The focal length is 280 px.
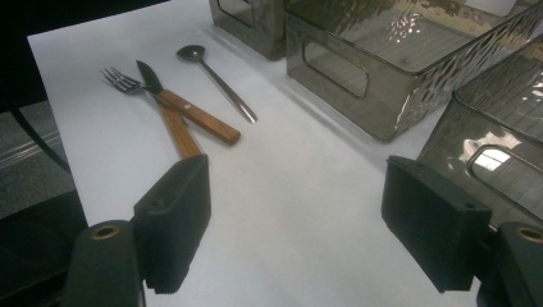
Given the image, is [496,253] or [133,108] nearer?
[496,253]

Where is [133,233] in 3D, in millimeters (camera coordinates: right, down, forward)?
(-32, 19, 65)

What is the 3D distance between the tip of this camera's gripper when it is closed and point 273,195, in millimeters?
117

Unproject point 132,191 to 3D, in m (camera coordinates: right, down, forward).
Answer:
(-0.115, 0.032, 0.231)

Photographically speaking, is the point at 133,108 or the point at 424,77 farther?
the point at 133,108

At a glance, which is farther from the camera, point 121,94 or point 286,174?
point 121,94

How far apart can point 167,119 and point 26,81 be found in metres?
1.20

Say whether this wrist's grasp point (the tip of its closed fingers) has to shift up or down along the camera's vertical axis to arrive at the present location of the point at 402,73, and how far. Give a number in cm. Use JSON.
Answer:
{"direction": "up", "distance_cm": 6.5}

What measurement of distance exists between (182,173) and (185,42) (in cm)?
35.7

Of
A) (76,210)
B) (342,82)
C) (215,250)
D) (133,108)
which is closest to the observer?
(215,250)

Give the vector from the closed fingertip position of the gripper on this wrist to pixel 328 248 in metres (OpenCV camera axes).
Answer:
(0.032, 0.061, 0.084)

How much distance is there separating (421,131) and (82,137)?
33.3cm

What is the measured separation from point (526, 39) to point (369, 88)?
24.6 cm

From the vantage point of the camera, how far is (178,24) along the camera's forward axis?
0.42 metres

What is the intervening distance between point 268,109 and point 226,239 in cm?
14.6

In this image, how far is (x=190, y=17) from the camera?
1.445 feet

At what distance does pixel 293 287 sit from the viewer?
0.592 ft

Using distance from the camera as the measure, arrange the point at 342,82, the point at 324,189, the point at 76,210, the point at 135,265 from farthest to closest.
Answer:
1. the point at 76,210
2. the point at 342,82
3. the point at 324,189
4. the point at 135,265

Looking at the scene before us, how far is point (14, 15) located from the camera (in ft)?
3.04

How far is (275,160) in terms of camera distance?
24.9 centimetres

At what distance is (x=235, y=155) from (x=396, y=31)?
1.003ft

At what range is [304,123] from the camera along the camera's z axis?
279 millimetres

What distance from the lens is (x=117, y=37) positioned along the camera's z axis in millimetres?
402

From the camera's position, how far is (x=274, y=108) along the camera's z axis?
0.29 m

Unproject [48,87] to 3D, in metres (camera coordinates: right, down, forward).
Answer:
(-0.266, -0.079, 0.330)

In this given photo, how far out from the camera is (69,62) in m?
0.36

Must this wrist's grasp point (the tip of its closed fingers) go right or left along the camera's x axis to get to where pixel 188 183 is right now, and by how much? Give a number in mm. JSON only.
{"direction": "left", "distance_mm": 33}
